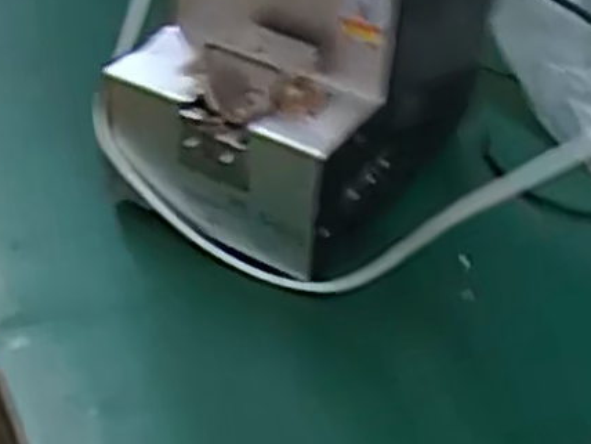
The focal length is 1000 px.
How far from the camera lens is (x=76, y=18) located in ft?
2.09

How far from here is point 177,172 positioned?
47.9 centimetres

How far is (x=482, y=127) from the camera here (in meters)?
0.58

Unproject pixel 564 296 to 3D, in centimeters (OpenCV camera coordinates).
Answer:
(12.8, 3.6, 49.0)

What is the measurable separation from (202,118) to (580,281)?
0.655 feet

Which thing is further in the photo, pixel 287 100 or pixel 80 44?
pixel 80 44

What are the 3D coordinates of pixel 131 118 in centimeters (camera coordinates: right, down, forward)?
(-8.0, -5.1, 48.9)

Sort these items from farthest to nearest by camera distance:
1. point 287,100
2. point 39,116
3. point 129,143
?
1. point 39,116
2. point 129,143
3. point 287,100

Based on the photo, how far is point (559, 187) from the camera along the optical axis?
51.3 cm

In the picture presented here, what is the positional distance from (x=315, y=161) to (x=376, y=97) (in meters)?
0.04

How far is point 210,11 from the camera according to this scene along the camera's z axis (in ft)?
1.56

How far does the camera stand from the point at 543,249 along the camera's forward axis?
0.50 metres

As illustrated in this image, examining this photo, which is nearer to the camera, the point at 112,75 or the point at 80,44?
the point at 112,75

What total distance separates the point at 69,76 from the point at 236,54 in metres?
0.20

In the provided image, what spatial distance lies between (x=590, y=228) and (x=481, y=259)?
0.06m

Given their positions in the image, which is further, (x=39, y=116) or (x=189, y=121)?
(x=39, y=116)

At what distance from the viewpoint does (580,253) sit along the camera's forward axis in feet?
1.66

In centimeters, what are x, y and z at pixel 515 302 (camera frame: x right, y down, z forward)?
(10.4, 3.8, 48.6)

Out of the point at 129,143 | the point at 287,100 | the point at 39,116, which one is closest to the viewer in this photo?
the point at 287,100

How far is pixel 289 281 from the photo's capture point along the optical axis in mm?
466

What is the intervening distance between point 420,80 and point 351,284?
0.18 metres

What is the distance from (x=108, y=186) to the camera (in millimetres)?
514

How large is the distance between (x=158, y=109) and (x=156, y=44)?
0.03m
